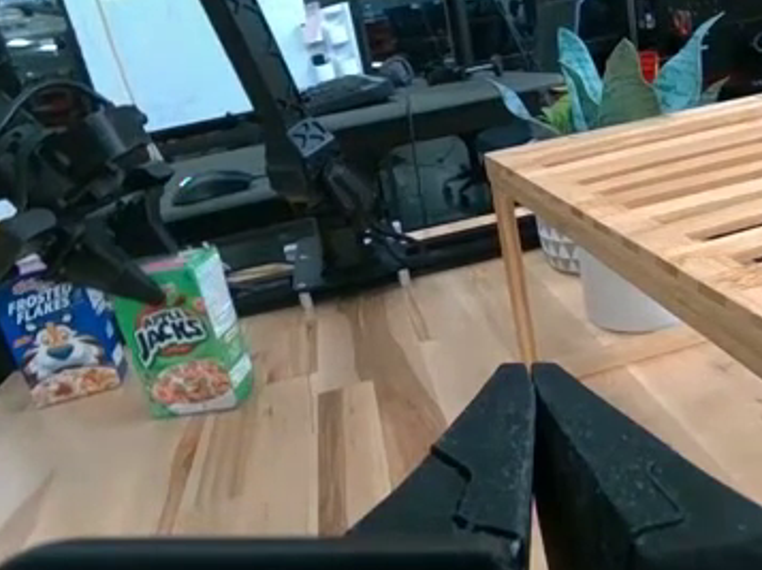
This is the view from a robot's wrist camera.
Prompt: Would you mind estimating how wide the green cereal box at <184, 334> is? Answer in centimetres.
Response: Maybe 8.3 centimetres.

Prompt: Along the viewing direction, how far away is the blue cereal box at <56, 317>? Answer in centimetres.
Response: 58.9 centimetres, roughly.

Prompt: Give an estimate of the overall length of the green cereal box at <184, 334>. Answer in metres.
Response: Best guess, 0.127 metres.

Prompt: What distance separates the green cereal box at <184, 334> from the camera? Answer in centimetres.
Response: It's 53.0 centimetres away.

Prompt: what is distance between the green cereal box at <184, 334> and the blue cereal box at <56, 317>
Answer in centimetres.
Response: That's roughly 14.8 centimetres.

